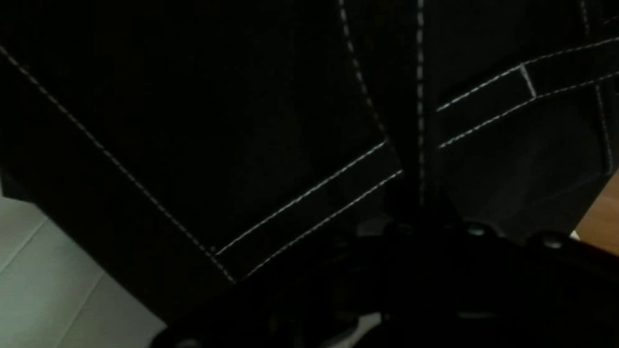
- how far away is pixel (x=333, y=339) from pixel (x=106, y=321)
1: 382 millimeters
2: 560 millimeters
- 1
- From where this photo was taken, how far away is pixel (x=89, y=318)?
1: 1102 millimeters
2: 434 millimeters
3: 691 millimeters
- 2
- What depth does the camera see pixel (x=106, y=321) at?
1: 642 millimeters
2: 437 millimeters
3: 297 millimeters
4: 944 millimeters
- 2
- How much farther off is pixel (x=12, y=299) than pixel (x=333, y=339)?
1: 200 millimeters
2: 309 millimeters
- 2
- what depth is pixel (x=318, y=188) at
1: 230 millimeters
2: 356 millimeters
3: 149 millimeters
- 1
